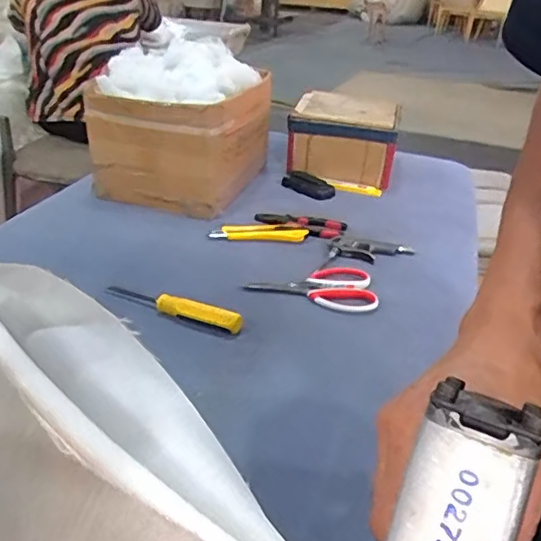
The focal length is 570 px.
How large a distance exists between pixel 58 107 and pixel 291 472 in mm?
1863

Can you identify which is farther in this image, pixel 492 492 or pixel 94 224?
pixel 94 224

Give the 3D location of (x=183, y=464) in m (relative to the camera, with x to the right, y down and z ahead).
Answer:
(-0.046, 0.103, 0.306)

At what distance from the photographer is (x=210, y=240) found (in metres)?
0.915

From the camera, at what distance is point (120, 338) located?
14.69 inches

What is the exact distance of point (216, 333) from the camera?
2.362ft

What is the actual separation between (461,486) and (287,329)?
54.3 cm

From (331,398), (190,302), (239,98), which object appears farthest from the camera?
(239,98)

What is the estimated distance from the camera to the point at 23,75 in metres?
2.297

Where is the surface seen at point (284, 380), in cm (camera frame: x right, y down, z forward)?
(1.6, 12.5, 65.6)

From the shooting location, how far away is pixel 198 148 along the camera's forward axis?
3.080 ft

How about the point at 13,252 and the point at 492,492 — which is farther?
the point at 13,252

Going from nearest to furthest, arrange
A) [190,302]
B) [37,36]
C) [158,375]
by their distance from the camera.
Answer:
[158,375] < [190,302] < [37,36]

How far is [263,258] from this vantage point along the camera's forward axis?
2.979 feet

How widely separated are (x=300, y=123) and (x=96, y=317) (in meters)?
0.811

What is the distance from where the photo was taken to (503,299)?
0.310 m

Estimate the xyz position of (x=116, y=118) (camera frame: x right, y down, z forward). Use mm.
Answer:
(-243, -241, 907)

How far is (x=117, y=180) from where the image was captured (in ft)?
3.223

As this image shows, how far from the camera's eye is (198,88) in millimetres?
957

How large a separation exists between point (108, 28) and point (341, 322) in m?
1.521

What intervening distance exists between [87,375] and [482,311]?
234mm

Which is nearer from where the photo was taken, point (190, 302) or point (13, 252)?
point (190, 302)

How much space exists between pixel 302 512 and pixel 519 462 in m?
0.352
